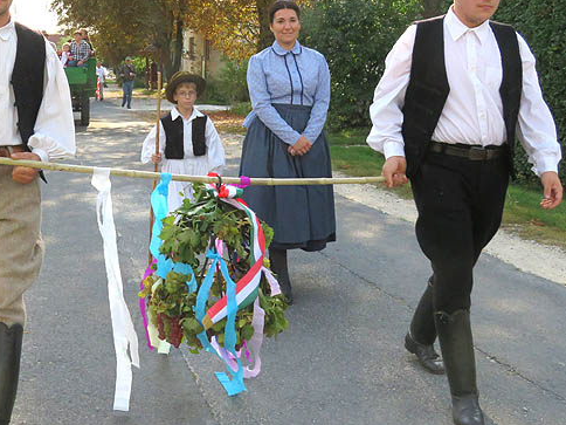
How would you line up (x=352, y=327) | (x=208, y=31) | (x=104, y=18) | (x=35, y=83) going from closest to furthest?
(x=35, y=83), (x=352, y=327), (x=208, y=31), (x=104, y=18)

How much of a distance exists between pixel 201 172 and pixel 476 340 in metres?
2.46

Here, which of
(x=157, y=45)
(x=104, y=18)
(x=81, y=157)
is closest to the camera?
(x=81, y=157)

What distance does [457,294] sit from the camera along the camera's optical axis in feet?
13.1

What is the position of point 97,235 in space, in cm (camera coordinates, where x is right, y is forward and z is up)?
(-185, 777, -23)

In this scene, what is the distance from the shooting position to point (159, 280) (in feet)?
12.3

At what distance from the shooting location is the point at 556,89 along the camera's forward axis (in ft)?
37.4

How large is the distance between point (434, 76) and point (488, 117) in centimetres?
33

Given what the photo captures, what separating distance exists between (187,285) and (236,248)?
29 cm

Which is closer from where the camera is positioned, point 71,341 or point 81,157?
point 71,341

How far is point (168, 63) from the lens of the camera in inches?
1631

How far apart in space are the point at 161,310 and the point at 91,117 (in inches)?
912

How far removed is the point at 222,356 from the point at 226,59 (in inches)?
1183

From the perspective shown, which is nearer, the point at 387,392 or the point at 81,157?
the point at 387,392

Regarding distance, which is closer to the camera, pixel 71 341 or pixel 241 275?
pixel 241 275

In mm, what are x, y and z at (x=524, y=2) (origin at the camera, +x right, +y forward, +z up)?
(3590, 12062, 3127)

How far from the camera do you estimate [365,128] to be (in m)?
19.9

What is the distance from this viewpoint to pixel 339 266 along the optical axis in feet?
22.6

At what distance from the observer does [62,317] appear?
5309mm

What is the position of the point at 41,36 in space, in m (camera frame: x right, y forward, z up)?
(-1.16, 3.71, 0.84)

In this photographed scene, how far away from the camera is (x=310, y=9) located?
1807cm

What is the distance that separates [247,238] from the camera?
3.89m

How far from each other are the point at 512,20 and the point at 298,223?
7977mm
